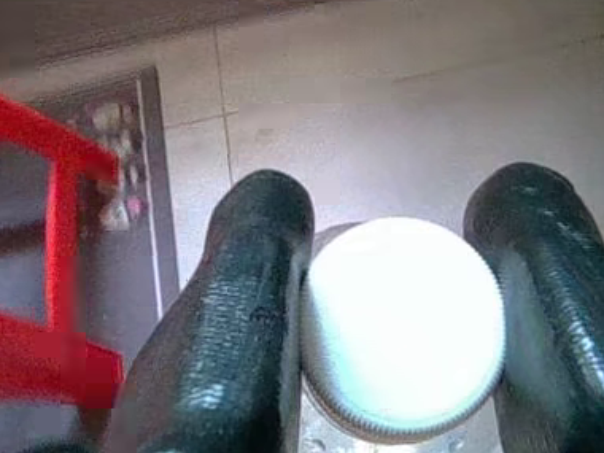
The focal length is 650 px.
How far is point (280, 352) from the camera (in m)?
0.062
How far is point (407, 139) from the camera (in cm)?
85.5
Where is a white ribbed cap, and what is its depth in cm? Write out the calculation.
Location: (401, 310)
Edge pixels: (402, 218), (402, 441)
Span in pixels = 441 - 218 = 223 px
Physical span ≈ 2.9 cm
Depth = focal length * physical span / span in pixels = 650 * 2.9 / 223 = 8.5 cm
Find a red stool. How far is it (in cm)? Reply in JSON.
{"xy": [34, 355], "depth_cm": 64.6}
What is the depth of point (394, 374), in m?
0.077
